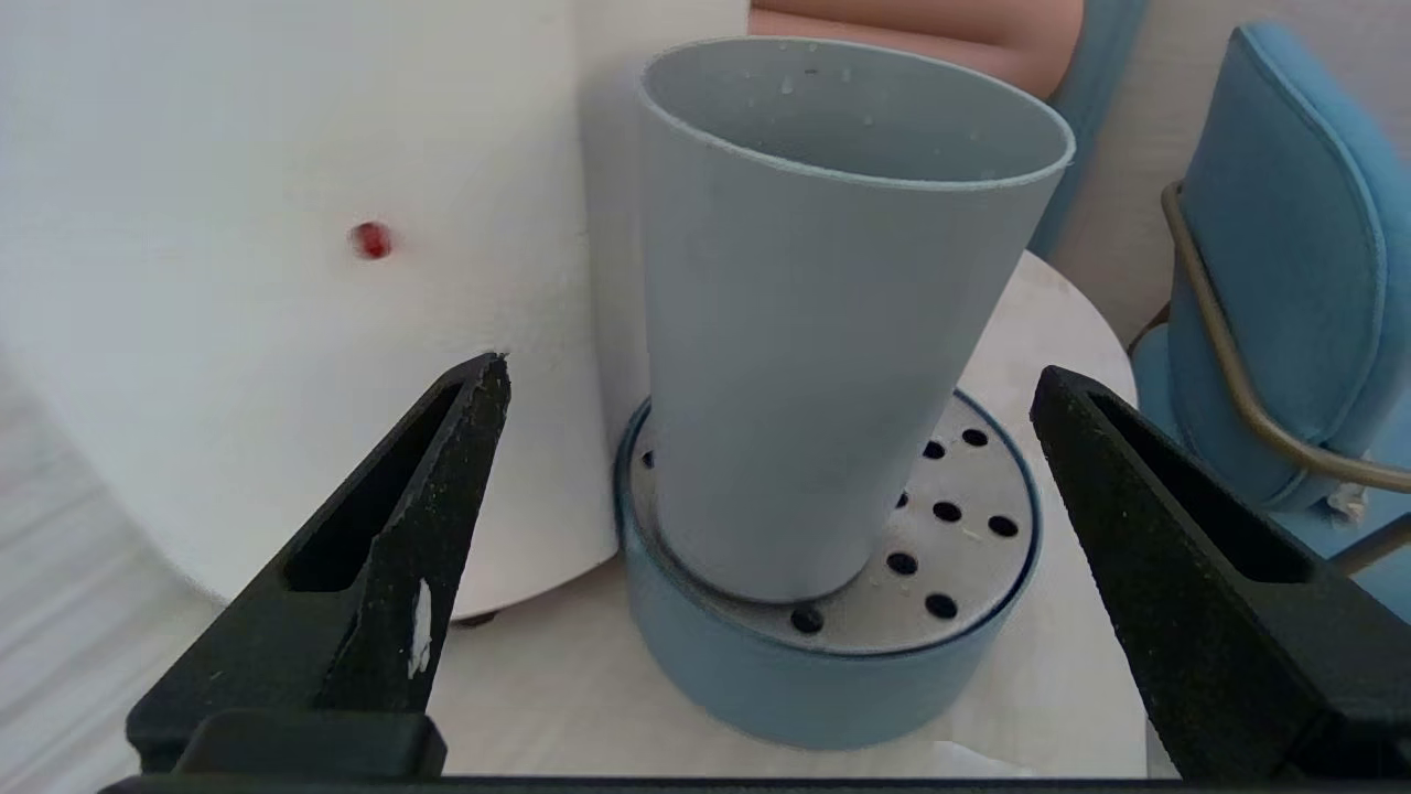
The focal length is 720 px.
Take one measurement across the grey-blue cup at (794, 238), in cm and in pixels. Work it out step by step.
Real size ≈ 12.1 cm
Edges: (658, 509), (890, 50)
Size in the image = √((890 − 658)² + (509 − 50)²) = 514 px
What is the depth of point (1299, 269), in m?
0.59
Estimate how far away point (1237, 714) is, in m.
0.08
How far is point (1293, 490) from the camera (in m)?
0.61
